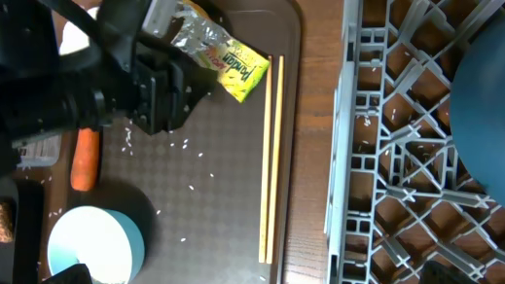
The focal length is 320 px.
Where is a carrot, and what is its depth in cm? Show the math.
Pixel: (84, 170)
Endpoints: (74, 158), (97, 161)
Apparent size = √((97 - 74)² + (161 - 158)²) = 23 px
True size ≈ 2.8 cm
Depth = focal length × true size / apparent size = 320 × 2.8 / 23 = 39.0 cm
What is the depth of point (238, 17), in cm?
37.8
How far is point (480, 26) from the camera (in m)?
0.297
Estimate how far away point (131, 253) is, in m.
0.365
